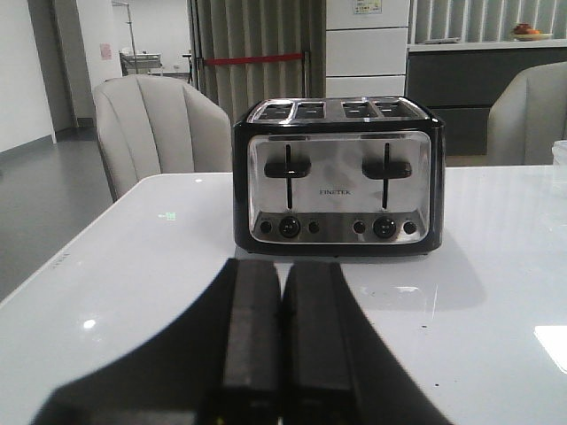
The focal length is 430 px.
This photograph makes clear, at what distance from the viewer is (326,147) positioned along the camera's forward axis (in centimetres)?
50.4

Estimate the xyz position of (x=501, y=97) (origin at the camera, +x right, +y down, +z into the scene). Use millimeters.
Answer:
(785, -343, 1580)

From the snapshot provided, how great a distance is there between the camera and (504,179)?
834 mm

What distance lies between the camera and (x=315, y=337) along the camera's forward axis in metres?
0.088

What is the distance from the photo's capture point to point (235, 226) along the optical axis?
55.0 centimetres

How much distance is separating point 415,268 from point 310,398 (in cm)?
48.1

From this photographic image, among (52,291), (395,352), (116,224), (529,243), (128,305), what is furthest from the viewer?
(116,224)

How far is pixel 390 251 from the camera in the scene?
529mm

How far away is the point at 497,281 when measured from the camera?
19.46 inches

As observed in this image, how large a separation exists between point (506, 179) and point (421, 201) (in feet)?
1.360

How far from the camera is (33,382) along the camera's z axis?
0.366m

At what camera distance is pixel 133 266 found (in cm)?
55.4

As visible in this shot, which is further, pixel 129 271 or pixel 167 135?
pixel 167 135

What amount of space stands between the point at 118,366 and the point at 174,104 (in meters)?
1.581

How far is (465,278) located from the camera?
0.503 metres

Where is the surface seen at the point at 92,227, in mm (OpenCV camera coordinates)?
(-298, 55, 680)

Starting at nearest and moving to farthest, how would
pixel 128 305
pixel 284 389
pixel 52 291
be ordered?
pixel 284 389 < pixel 128 305 < pixel 52 291

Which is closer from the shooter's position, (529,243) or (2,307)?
(2,307)

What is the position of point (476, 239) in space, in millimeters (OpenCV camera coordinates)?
(262, 64, 596)

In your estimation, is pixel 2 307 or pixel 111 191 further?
pixel 111 191

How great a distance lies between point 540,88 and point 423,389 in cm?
154.5

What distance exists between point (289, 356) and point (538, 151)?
1779mm

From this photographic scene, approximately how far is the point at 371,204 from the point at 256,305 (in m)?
0.438
